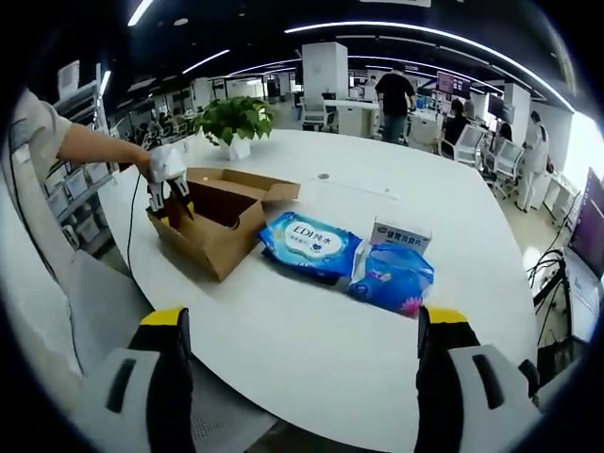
* **the blue wipes pack at (311, 243) or the table at (311, 358) nearer camera:** The table.
* **viewer distance to the surface at (441, 264):** 33.1cm.
* **distance from camera to the small white carton at (400, 233):** 33.7cm.
* **camera depth of the shoe box at (219, 219):** 48.3cm.
* **estimated depth of the surface at (461, 246):** 36.0cm.
* **the surface at (410, 345) depth:** 22.2cm.
* **camera range to the surface at (235, 291):** 32.1cm.
